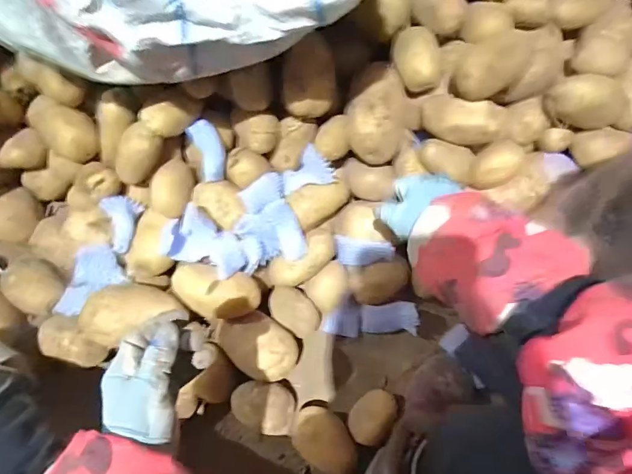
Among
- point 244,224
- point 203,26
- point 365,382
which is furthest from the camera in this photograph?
point 365,382

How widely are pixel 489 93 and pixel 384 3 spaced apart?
188 millimetres

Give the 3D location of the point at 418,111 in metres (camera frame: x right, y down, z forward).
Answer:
(0.161, -0.196, 0.636)

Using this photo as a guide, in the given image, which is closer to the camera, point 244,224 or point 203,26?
point 203,26

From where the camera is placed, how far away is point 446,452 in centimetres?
47.6

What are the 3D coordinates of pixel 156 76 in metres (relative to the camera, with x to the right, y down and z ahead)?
(-0.173, -0.174, 0.441)

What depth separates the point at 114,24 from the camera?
378mm

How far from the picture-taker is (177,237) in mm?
589

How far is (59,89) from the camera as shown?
0.572 metres

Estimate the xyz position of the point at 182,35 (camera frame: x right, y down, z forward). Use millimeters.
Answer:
(-126, -191, 383)

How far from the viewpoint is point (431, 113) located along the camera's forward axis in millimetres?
581

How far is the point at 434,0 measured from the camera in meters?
0.572

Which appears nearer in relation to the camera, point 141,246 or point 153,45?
point 153,45

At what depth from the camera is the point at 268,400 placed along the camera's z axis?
580mm

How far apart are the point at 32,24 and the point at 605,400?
611 mm

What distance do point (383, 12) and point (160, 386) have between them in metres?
0.532

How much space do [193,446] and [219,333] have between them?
0.575ft

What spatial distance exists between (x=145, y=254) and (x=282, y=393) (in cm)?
29.3

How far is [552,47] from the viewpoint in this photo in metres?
0.626

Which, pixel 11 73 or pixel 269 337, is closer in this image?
pixel 269 337

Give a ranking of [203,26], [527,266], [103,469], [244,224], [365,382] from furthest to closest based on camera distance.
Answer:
[365,382] > [244,224] > [203,26] > [527,266] > [103,469]

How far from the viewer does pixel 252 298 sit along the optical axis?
0.578 meters

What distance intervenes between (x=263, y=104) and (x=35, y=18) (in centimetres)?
26.9
